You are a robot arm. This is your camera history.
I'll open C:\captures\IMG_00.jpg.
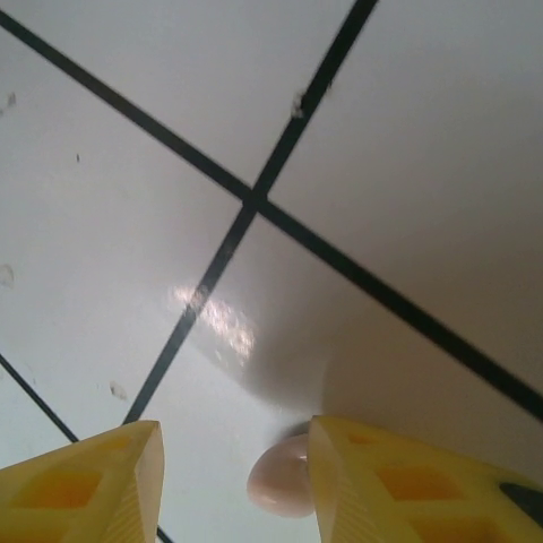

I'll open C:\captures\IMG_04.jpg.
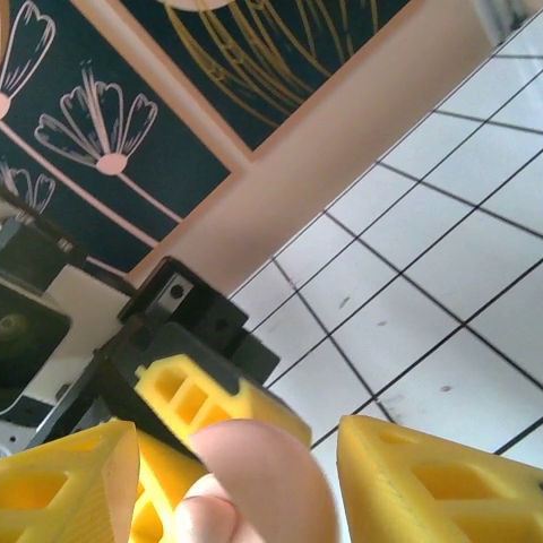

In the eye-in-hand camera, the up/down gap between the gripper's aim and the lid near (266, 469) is 0.2 cm down.
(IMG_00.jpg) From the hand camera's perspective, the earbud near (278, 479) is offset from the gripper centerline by 1.2 cm down.
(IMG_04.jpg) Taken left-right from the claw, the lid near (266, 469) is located 0.6 cm to the right.
